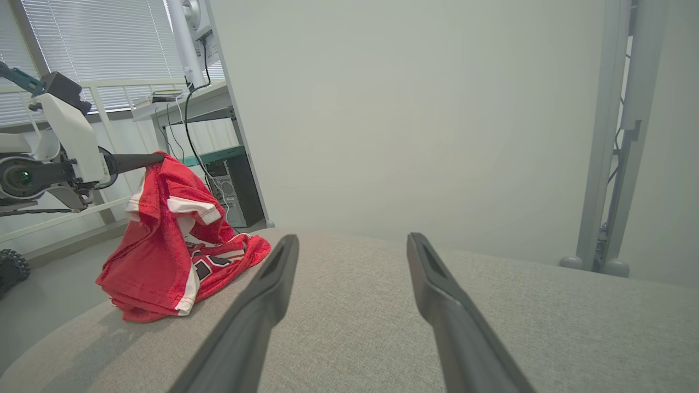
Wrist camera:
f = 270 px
Depth estimate for point (x=445, y=106), please. (in metres) Digits only.
0.554
Give the depth of point (x=478, y=322) relative to the camera. (in metres) Digits only.
0.066
Is the distance from the camera to point (x=599, y=343) smaller than the distance from the camera to point (x=382, y=184)?
Yes.
depth check: point (x=236, y=192) vs point (x=457, y=107), which is farther
point (x=236, y=192)
Can you tell how far point (x=576, y=101) is from the camera, in metres? Digits only.
0.433
